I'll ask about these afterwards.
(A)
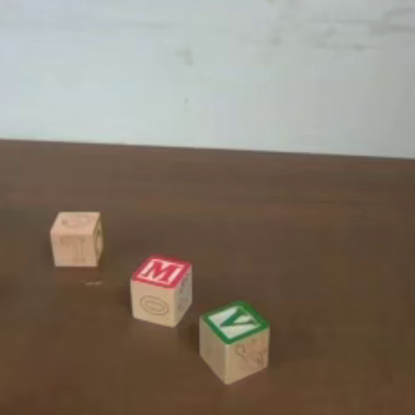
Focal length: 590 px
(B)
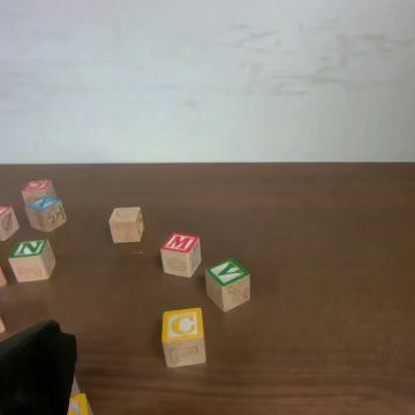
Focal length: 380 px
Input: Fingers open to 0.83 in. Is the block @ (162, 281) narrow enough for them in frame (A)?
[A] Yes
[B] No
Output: B
